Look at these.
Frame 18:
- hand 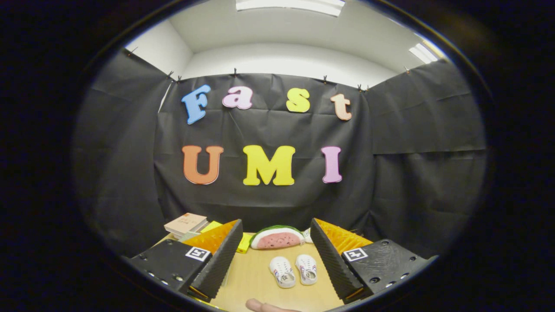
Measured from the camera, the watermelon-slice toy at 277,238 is 23.7 in away.
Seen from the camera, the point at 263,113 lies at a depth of 36.2 in.
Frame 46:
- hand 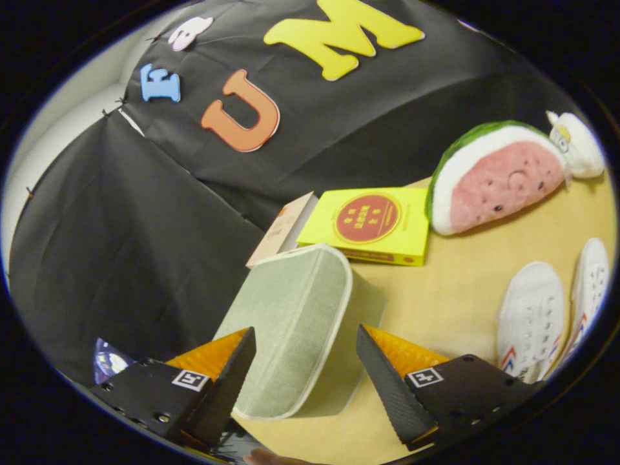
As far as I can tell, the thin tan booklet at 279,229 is 22.4 in from the camera.
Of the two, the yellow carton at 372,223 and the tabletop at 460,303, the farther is the yellow carton.
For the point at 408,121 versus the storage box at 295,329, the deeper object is the point at 408,121.
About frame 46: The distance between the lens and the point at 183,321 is 29.8 in.
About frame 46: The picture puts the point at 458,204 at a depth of 9.7 in.
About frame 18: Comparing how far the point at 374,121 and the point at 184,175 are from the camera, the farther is the point at 374,121.
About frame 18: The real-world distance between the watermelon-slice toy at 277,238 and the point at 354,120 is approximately 43.1 in.
